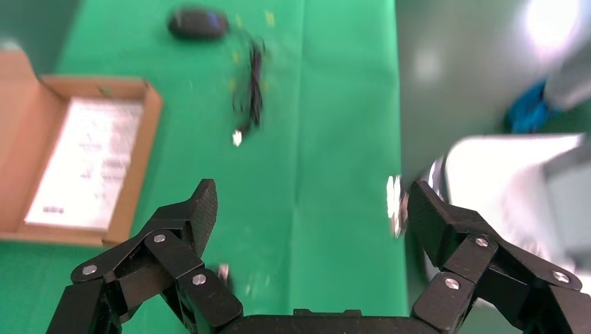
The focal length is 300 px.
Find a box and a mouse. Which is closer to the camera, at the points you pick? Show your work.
Box: pixel (35, 97), depth ≈ 43.3 cm
Mouse: pixel (196, 24), depth ≈ 49.1 cm
Compare the depths: 43.3 < 49.1
Closer to the camera: box
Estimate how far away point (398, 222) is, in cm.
40.1
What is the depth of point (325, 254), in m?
0.399
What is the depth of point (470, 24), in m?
0.508
